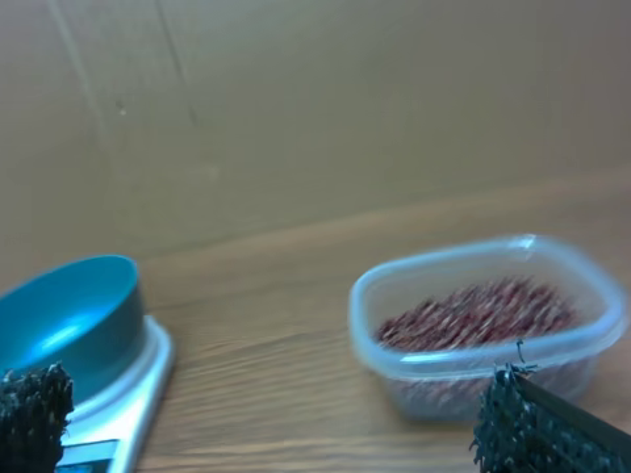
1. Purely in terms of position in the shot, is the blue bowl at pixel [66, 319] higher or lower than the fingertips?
higher
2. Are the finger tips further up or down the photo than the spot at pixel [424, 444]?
up
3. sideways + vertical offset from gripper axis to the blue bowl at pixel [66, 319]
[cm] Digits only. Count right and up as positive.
(-22.3, -19.1)
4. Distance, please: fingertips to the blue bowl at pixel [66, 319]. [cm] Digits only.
41.2
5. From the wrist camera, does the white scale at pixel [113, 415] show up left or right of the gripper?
left
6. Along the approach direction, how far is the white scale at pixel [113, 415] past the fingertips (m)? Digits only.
0.176
